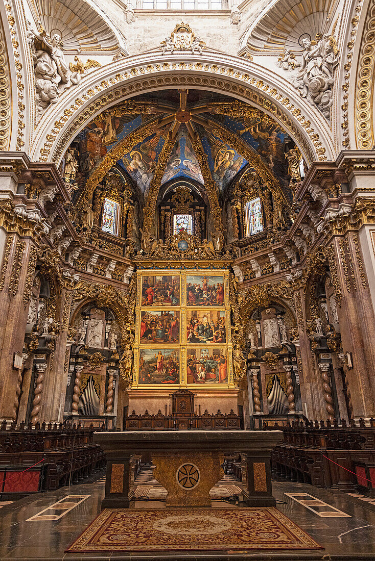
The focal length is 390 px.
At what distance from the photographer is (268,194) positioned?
21594mm

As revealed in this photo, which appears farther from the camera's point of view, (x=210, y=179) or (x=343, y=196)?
(x=210, y=179)

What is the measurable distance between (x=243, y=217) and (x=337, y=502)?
1832 cm

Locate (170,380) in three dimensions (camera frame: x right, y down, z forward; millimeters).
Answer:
(-853, 5158, 20047)

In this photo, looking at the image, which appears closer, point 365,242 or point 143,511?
point 143,511

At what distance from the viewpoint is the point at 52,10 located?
1555 cm

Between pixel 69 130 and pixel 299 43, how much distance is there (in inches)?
405

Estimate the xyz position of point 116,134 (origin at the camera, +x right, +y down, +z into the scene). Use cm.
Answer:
(-363, -750, 2000)

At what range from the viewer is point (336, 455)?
8.47 metres

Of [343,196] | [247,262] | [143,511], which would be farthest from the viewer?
[247,262]

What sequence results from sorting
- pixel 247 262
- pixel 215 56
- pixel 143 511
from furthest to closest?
pixel 247 262
pixel 215 56
pixel 143 511

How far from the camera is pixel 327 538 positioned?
4402 millimetres

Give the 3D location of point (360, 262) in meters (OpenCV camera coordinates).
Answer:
(5.54, -0.56, 12.46)

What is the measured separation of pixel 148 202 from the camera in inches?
921

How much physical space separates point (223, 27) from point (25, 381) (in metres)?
17.5

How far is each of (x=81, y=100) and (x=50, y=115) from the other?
1487mm

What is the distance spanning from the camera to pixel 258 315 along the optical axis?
21.4 meters

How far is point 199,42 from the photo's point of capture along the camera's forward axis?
1670 centimetres

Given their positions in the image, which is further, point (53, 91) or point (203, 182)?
point (203, 182)

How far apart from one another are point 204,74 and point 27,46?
7.02 m

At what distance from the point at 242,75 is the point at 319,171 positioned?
234 inches

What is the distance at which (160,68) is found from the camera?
16578mm

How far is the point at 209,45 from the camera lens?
55.6 feet
